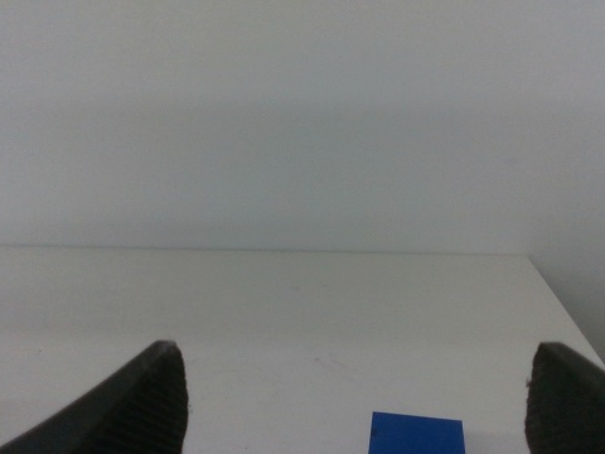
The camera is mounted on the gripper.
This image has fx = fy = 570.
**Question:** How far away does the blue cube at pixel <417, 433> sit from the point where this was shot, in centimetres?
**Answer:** Approx. 32.5 cm.

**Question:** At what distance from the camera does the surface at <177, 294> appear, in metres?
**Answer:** Approx. 0.575 m.

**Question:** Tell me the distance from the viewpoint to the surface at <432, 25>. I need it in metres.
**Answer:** Approx. 0.573 m.

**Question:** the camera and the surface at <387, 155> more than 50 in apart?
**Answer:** No.

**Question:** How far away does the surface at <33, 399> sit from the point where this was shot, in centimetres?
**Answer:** Approx. 42.1 cm.

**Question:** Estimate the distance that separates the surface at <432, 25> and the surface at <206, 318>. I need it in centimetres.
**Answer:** Approx. 36.5 cm.

